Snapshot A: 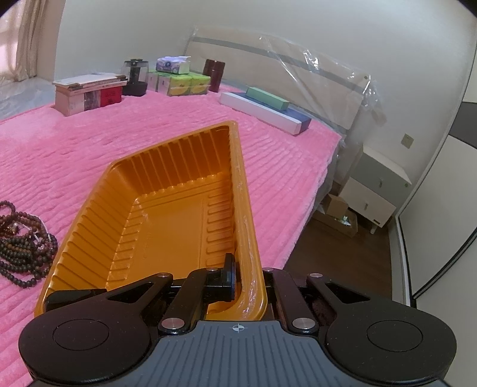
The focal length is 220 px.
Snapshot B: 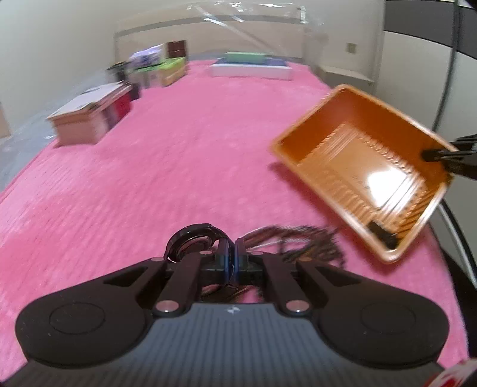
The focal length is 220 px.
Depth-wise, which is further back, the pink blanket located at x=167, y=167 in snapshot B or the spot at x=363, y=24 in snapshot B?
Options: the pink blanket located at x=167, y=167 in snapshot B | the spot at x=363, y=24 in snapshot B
the spot at x=363, y=24 in snapshot B
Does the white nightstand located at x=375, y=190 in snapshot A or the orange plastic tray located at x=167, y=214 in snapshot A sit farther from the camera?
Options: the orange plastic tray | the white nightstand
the white nightstand
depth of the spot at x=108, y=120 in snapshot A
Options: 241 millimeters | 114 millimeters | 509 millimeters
509 millimeters
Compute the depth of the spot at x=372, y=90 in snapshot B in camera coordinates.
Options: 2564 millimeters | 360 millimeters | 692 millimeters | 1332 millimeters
1332 millimeters
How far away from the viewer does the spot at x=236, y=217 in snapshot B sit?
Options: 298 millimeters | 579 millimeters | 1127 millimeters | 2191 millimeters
298 millimeters
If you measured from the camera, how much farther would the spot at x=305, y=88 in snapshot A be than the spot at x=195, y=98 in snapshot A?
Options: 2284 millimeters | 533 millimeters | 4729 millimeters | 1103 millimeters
533 millimeters
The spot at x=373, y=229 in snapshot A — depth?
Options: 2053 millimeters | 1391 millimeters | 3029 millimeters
1391 millimeters
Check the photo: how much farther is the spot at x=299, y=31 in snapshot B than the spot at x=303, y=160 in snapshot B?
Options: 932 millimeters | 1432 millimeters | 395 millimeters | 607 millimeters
932 millimeters
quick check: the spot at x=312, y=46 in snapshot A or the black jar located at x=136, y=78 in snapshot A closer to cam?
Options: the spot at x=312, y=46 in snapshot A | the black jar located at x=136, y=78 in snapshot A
the black jar located at x=136, y=78 in snapshot A
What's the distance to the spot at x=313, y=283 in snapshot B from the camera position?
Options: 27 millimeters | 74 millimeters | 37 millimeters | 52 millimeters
74 millimeters
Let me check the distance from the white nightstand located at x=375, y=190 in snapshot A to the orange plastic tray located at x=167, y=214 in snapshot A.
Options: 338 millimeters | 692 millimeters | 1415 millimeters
1415 millimeters
